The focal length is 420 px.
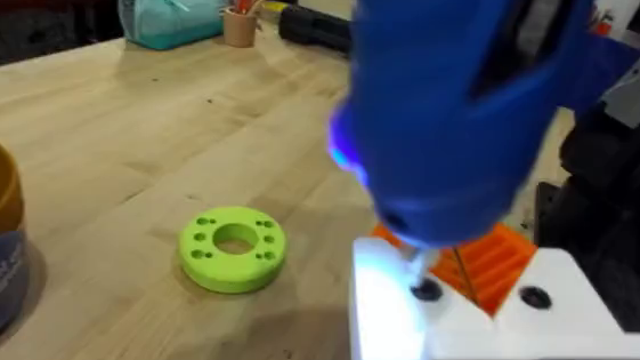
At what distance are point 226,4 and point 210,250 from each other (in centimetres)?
61.4

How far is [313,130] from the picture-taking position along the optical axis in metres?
0.570

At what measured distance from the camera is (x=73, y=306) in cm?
29.9

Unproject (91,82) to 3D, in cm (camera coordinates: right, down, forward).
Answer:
(-30.3, -12.9, 56.5)

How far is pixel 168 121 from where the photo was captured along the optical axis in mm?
521

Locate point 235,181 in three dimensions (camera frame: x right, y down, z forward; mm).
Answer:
(-90, 1, 449)

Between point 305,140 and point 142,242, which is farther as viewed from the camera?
point 305,140

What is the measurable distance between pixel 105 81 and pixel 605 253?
2.096 ft

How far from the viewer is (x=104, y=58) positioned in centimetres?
62.9

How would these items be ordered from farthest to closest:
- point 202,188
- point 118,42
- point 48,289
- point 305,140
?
point 118,42, point 305,140, point 202,188, point 48,289

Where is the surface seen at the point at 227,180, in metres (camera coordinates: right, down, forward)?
(-0.099, 0.000, 0.449)

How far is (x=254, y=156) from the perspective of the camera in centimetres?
49.5

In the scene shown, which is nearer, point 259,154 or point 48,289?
point 48,289

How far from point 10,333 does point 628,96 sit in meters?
0.516

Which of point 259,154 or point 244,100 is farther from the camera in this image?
point 244,100

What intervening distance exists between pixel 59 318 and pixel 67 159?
19.6 cm

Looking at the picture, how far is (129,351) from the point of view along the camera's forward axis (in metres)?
0.280

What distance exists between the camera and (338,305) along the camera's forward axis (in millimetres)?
340

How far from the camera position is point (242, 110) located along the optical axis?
58.2cm

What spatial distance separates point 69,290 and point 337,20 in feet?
2.317

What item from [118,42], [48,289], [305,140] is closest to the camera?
[48,289]

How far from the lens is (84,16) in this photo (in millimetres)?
1396

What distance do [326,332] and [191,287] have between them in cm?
11.2
